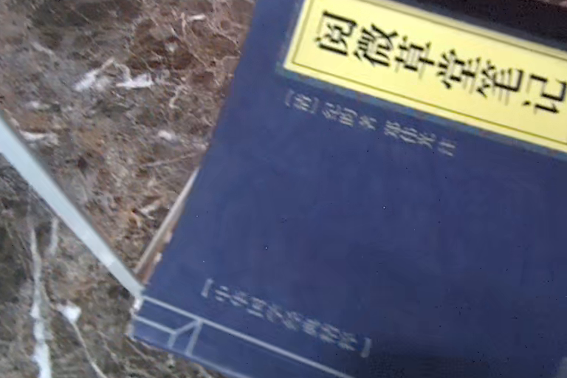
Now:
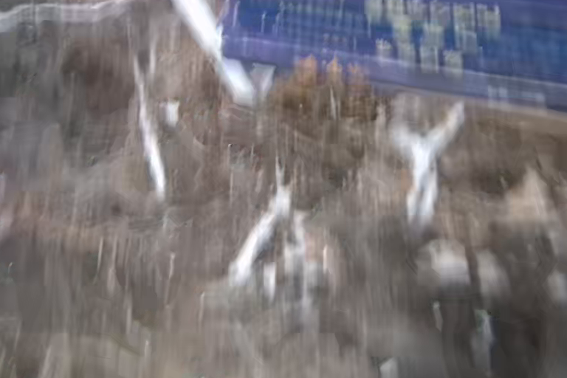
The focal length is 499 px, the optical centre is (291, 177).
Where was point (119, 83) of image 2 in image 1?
[10, 263]
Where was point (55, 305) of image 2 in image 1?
out of view
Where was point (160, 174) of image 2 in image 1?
out of view
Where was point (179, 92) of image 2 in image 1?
[82, 293]
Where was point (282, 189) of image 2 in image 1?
out of view
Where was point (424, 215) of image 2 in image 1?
out of view
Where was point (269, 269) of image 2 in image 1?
out of view
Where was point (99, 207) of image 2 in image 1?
out of view
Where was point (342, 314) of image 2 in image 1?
out of view
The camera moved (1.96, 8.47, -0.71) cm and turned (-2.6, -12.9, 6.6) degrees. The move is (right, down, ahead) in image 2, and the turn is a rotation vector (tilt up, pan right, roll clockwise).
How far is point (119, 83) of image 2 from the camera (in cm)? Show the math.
In image 1: (10, 263)
Lens distortion: small, but non-square pixels can throw off triangulation
Depth by eye ≈ 26.4 cm
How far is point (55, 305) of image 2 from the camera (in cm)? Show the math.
In image 1: out of view, so can't triangulate
Depth by eye ≈ 21.4 cm
